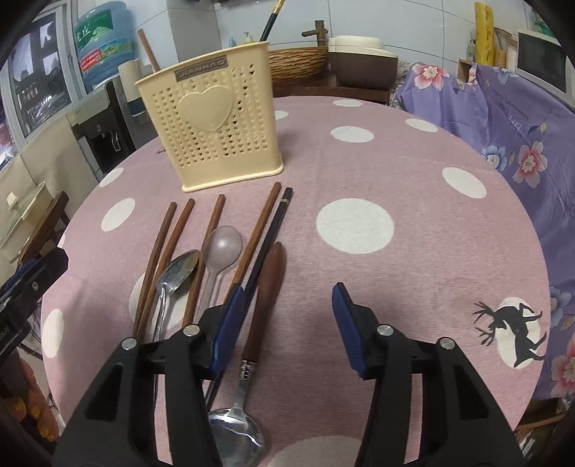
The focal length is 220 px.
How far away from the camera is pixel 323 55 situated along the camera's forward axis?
0.62 metres

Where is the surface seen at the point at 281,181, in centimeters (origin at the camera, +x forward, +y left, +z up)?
(25.0, 0.8, 5.8)

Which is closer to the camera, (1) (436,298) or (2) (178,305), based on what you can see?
(1) (436,298)

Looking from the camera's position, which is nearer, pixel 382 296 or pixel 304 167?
pixel 382 296

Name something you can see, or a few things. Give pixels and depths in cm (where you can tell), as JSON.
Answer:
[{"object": "purple floral cloth", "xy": [503, 119]}, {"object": "pale pink spoon", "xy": [223, 247], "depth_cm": 17.6}, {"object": "wooden-handled spoon", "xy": [267, 283], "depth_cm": 15.2}, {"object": "cream perforated utensil holder", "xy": [212, 125], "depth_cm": 20.3}, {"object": "black chopstick", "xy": [270, 236], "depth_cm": 18.9}, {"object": "metal spoon", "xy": [176, 269], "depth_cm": 17.1}]

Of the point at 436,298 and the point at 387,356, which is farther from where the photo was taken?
the point at 436,298

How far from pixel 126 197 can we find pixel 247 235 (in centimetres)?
24.9

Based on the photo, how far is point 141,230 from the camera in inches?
8.84

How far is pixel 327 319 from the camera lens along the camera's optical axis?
0.456 ft

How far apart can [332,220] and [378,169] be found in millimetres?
109

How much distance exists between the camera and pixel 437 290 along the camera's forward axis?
138 mm

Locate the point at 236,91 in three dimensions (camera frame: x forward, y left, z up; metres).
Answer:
(0.180, 0.050, 0.137)

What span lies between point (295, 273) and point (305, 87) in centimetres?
68.8

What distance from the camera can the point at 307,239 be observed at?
18.8 cm

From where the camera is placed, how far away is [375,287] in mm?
150

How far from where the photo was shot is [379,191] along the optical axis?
221 millimetres

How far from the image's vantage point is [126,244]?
21.1 centimetres

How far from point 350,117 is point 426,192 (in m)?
0.24
